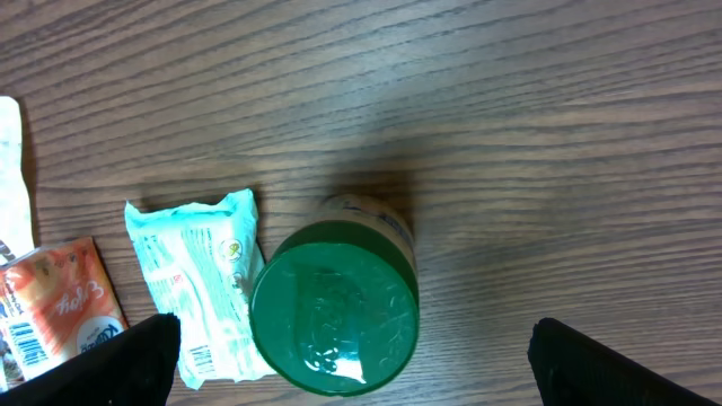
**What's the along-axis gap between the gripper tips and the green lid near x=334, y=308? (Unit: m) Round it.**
0.03 metres

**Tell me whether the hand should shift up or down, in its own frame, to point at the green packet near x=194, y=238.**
down

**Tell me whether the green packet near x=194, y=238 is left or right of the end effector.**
left

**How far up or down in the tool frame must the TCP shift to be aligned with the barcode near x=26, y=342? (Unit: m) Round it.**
down by 0.08 metres

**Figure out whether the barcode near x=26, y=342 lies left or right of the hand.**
left

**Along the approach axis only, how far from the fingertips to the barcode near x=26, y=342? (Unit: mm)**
72 millimetres

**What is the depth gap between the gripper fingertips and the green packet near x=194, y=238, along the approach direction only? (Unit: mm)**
98 millimetres

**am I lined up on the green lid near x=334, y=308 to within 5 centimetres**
yes

